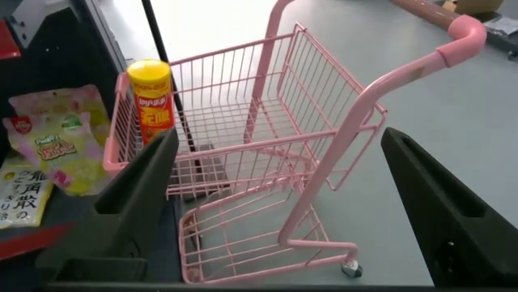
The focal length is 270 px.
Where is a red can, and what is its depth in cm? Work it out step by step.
Pixel: (152, 96)
Edges: (135, 104), (171, 96)
Apparent size = √((171 − 135)² + (104 − 96)²) = 37 px
Actual size ≈ 6.4 cm
Depth = focal length × actual size / apparent size = 270 × 6.4 / 37 = 46.7 cm
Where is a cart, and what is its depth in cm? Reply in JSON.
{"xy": [380, 89], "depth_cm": 38.2}
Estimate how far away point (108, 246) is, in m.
0.065
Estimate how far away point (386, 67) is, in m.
2.131
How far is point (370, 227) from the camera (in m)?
1.162
